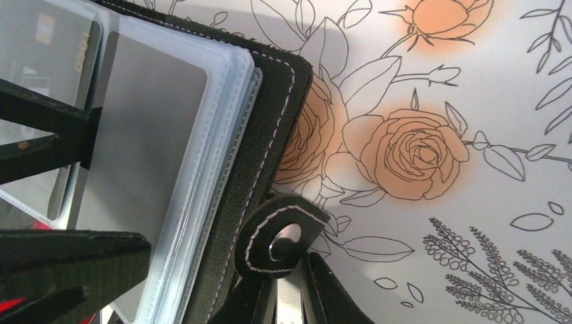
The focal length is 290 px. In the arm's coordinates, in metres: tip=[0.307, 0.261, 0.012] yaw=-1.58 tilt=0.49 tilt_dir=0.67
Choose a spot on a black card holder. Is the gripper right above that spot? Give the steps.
Black card holder: pixel (287, 70)
Going straight down, the gripper lands at: (293, 267)
Gap right in the image ≈ 0.002 m
Gap up in the image ≈ 0.061 m
Image right, in the arm's axes = (cos(yaw), sin(yaw)) = (cos(-1.58), sin(-1.58)) = (-0.009, -1.000)
Image up, in the arm's axes = (-sin(yaw), cos(yaw)) = (1.000, -0.009)
Move = gap right × image right + gap up × image up = 0.002 × (-0.009, -1.000) + 0.061 × (1.000, -0.009) = (0.061, -0.003) m
Target = tip + move = (0.307, 0.261) + (0.061, -0.003) = (0.368, 0.258) m
Length of the move = √(0.061² + (-0.003)²) = 0.061 m
Lined up (within 0.02 m)? 0.061 ≥ 0.02, so no
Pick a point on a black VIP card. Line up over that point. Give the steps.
Black VIP card: pixel (50, 37)
Going straight down, the gripper lands at: (293, 267)
Gap right in the image ≈ -0.096 m
Gap up in the image ≈ 0.083 m
Image right, in the arm's axes = (cos(yaw), sin(yaw)) = (cos(-1.58), sin(-1.58)) = (-0.009, -1.000)
Image up, in the arm's axes = (-sin(yaw), cos(yaw)) = (1.000, -0.009)
Move = gap right × image right + gap up × image up = -0.096 × (-0.009, -1.000) + 0.083 × (1.000, -0.009) = (0.084, 0.095) m
Target = tip + move = (0.307, 0.261) + (0.084, 0.095) = (0.391, 0.356) m
Length of the move = √(0.084² + 0.095²) = 0.127 m
Lined up before moving (within 0.02 m)? 0.127 ≥ 0.02, so no
